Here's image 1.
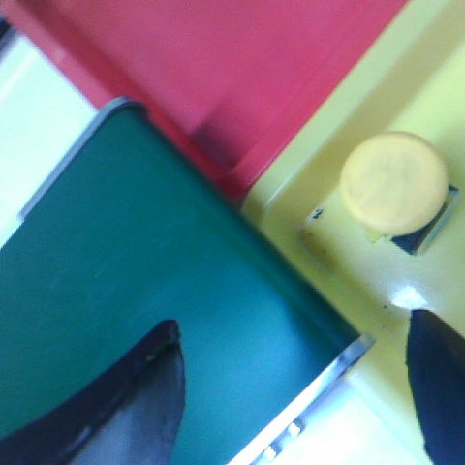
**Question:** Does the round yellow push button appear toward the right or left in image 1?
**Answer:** right

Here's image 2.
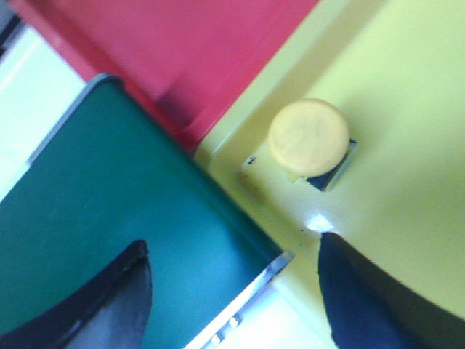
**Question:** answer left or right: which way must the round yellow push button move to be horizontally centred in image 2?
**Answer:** left

